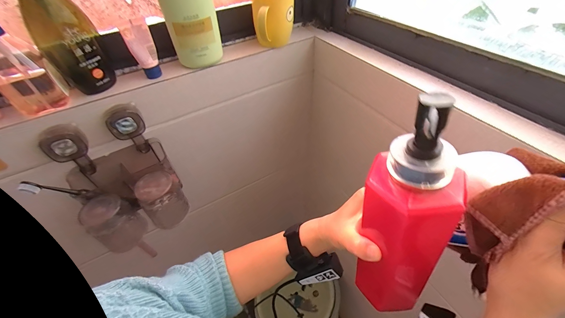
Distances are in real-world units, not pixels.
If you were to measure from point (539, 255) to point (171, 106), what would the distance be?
21.26 inches

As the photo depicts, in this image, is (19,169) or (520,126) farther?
(19,169)

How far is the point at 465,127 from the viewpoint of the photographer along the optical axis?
32.1 centimetres

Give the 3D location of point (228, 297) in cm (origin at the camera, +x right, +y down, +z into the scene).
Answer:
(-7.8, 19.8, 34.9)

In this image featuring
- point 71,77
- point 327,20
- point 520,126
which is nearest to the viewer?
point 520,126

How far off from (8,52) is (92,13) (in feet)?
0.42

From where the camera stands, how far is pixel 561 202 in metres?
0.16

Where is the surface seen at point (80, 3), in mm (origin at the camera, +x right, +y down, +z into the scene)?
(-323, -249, 390)

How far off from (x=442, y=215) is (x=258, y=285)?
277 mm

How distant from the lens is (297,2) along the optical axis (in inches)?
21.93

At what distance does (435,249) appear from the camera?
21.4cm

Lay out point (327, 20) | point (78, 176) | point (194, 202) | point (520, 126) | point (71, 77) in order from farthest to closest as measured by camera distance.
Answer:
1. point (194, 202)
2. point (327, 20)
3. point (78, 176)
4. point (71, 77)
5. point (520, 126)

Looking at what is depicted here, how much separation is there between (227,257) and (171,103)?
1.025 feet

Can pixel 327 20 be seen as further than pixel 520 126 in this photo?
Yes

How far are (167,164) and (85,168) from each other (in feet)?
0.47

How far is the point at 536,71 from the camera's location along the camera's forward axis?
29.3 cm

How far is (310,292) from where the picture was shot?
1051 mm

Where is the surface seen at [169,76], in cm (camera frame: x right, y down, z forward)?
(-21.1, -15.4, 45.6)

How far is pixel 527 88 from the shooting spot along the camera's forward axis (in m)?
0.31

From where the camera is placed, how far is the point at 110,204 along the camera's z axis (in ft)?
1.35

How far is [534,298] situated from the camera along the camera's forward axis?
0.18m

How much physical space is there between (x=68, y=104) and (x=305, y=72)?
18.41 inches

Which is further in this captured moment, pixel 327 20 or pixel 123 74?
pixel 327 20
